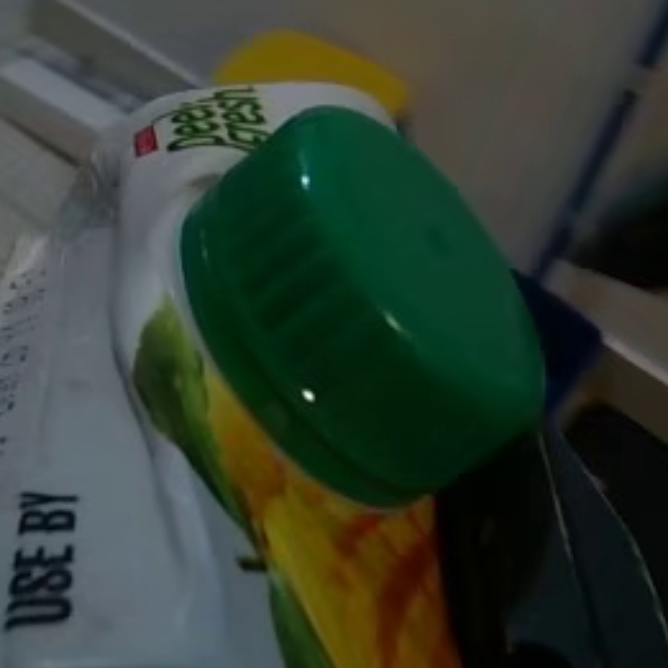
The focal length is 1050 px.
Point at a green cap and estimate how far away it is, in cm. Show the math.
Location: (354, 303)
Endpoints: (252, 156), (467, 468)
Size in pixels = √((467 - 252)² + (468 - 156)²) = 379 px
Physical size ≈ 2.6 cm
Distance from the camera = focal length × physical size / size in pixels = 1050 × 2.6 / 379 = 7.2 cm
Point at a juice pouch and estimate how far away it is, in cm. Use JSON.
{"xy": [262, 336], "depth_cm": 6.7}
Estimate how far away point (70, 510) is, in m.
0.066
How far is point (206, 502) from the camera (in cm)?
6.6
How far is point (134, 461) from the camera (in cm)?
6.6
